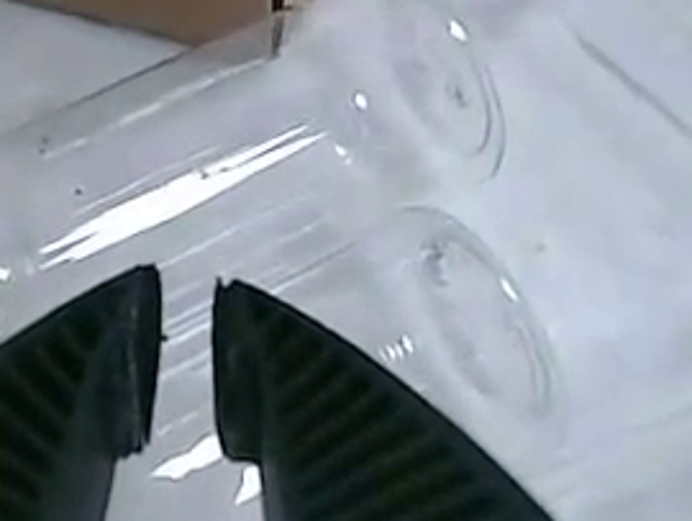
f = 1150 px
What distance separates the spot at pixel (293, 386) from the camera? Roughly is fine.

12 centimetres.

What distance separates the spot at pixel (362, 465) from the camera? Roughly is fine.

10 centimetres.

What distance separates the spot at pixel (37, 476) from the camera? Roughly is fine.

10 centimetres.

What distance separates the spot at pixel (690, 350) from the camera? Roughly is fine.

21 centimetres.

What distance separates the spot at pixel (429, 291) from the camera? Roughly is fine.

21 centimetres.

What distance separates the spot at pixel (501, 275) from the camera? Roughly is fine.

21 centimetres.

